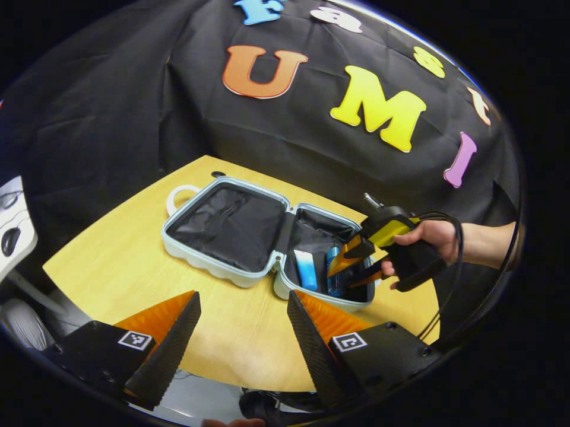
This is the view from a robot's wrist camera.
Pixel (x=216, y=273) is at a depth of 297 mm.
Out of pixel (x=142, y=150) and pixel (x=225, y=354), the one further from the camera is pixel (x=142, y=150).
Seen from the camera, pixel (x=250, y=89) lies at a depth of 550 mm.
